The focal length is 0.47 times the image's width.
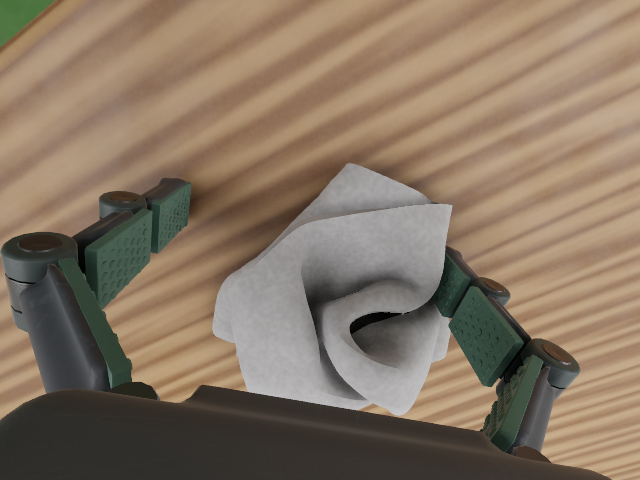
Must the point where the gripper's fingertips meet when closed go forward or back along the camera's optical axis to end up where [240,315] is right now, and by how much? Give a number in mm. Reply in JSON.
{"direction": "back", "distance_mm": 30}

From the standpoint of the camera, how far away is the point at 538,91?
0.148 metres

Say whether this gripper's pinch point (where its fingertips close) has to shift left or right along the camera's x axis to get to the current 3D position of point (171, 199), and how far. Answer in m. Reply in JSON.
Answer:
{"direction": "left", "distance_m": 0.062}

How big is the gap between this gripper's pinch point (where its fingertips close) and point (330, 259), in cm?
2.1

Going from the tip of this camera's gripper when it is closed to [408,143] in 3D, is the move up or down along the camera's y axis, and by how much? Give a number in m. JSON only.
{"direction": "up", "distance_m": 0.046}

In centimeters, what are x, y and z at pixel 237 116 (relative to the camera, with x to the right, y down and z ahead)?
(-3.9, -5.8, 14.9)

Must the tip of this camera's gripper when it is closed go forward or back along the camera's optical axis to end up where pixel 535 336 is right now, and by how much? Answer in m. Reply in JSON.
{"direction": "forward", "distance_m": 0.046}

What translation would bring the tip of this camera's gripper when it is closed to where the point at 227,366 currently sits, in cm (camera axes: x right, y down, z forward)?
(-6.2, 9.0, 5.1)

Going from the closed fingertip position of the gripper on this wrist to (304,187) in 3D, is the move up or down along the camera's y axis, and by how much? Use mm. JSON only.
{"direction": "up", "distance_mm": 25}

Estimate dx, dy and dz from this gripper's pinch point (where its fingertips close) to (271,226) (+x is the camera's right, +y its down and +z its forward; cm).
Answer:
(-2.4, -0.5, 0.4)

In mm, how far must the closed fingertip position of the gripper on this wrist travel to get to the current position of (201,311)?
91

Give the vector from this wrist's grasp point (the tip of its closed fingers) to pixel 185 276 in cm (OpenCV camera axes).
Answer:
(-7.7, 2.4, 1.7)

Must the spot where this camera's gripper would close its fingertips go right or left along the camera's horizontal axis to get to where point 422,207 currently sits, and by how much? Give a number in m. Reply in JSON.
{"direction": "right", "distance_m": 0.049}

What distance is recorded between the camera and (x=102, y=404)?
39 mm

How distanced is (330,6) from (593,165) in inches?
6.03

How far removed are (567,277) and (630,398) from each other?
14.5 centimetres

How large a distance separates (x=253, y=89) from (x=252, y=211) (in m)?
0.060

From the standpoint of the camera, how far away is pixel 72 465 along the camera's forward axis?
3.3cm

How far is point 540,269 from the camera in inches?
7.56

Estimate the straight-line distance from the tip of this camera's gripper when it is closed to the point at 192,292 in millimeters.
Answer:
85
